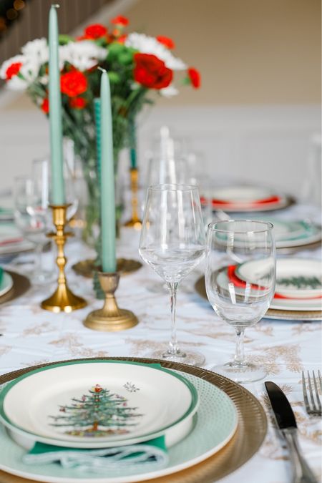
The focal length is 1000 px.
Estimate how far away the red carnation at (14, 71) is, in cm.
169.6
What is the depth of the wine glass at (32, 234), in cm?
161.4
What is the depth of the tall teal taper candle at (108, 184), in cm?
135.7
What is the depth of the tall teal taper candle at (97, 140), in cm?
164.7
